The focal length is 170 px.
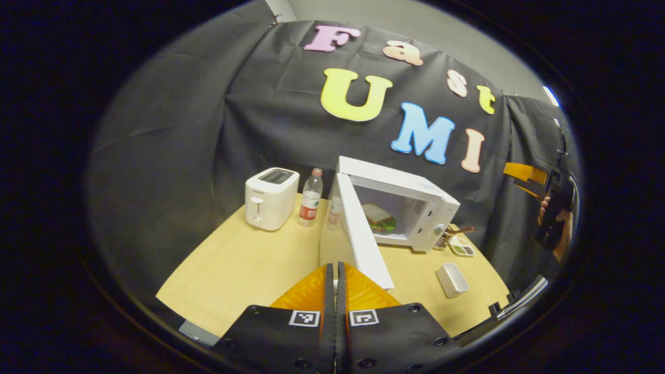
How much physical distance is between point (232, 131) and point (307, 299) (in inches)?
35.29

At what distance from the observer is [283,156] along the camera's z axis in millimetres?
766

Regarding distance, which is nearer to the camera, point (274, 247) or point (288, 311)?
point (288, 311)

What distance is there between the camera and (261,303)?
0.26 meters

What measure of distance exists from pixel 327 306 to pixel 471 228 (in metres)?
0.68

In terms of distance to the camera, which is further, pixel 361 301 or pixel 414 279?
pixel 414 279

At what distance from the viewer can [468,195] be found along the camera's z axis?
2.740 feet

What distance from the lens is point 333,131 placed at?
2.428 feet

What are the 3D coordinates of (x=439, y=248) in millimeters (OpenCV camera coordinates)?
(472, 295, 589)

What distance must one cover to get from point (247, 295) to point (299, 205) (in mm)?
503

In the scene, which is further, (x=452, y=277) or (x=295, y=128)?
(x=295, y=128)

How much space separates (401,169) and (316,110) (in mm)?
549

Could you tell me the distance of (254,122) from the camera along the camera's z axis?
68.9 cm

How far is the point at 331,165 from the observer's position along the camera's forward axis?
0.79 metres

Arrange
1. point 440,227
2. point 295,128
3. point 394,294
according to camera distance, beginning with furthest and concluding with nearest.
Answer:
point 295,128
point 440,227
point 394,294

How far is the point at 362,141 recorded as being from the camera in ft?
2.51

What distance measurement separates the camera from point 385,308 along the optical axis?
2.52 inches

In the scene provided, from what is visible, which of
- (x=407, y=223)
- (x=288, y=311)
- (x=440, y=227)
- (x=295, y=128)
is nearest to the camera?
(x=288, y=311)

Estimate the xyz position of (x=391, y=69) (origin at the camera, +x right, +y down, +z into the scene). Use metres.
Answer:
(0.318, -0.745, 0.626)

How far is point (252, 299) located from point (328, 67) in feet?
3.48

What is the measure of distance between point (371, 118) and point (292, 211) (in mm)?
614

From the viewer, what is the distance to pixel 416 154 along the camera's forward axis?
0.80 meters

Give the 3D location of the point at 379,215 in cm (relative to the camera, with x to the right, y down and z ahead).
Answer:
(18.4, 11.6, 63.7)
